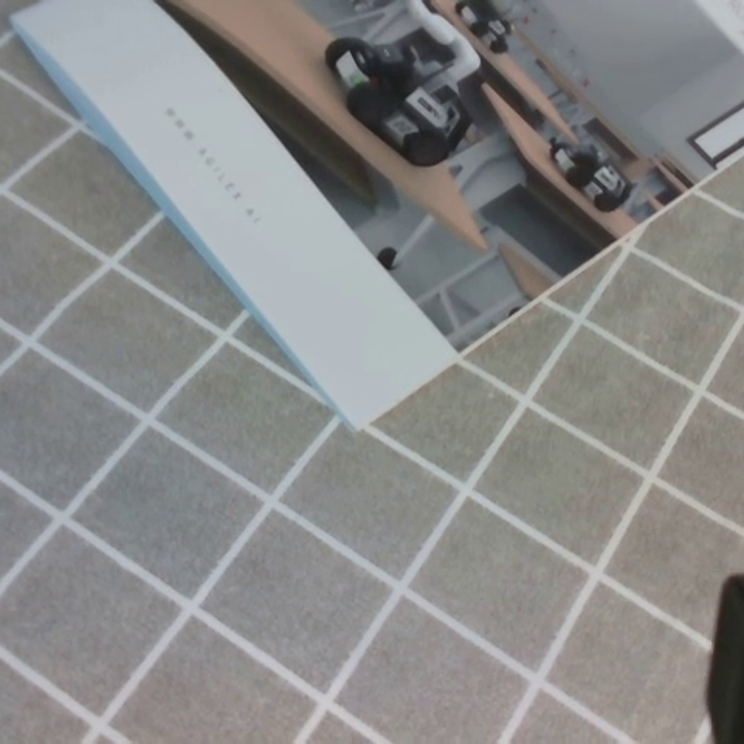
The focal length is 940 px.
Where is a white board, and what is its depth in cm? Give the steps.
Location: (174, 120)
Opposite edges: (183, 232), (282, 147)
Size in the image = √((282 − 183)² + (232 − 147)²) = 130 px
True size ≈ 4.8 cm
Depth = focal length × true size ÷ size in the image = 940 × 4.8 ÷ 130 = 34.7 cm
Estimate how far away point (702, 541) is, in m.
0.304
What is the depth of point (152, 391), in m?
0.303
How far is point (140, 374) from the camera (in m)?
0.305
